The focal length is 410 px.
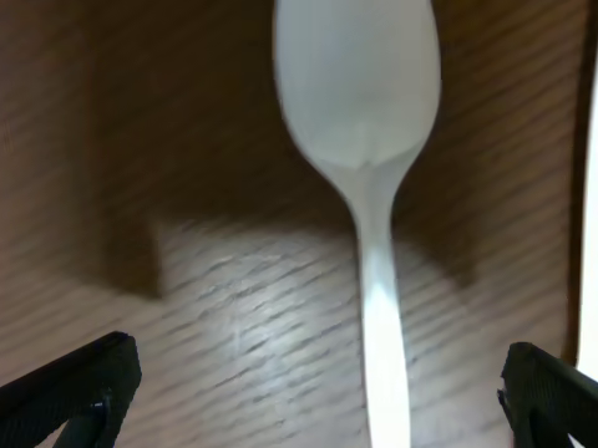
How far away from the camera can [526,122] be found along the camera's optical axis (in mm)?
98

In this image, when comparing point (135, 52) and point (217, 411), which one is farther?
point (217, 411)

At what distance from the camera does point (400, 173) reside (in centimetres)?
10.3

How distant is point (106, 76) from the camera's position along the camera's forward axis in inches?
3.87

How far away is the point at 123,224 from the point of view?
109 millimetres

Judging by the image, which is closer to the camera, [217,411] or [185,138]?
[185,138]

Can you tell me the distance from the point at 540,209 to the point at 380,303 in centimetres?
4.9

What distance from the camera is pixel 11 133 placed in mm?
103

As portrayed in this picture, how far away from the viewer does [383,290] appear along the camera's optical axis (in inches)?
4.41

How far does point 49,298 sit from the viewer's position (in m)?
0.117

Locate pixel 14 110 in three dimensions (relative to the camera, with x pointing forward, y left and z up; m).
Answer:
(0.101, 0.070, 0.028)

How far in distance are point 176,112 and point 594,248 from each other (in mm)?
116

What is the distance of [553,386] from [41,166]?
0.127 m

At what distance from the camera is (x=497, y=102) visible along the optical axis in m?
0.097

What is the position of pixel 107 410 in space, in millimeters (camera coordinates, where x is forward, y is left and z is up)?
(87, 40, -39)

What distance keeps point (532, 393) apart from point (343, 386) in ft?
0.183

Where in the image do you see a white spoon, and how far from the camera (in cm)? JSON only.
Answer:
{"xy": [358, 101], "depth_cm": 9.8}
